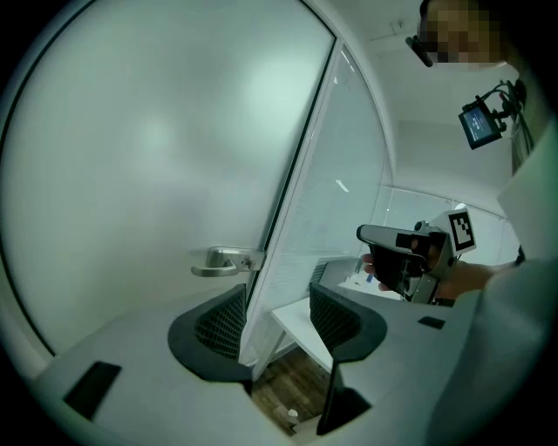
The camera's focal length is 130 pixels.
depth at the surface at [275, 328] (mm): 428
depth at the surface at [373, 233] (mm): 185
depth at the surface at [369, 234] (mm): 188
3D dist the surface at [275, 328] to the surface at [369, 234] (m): 0.490
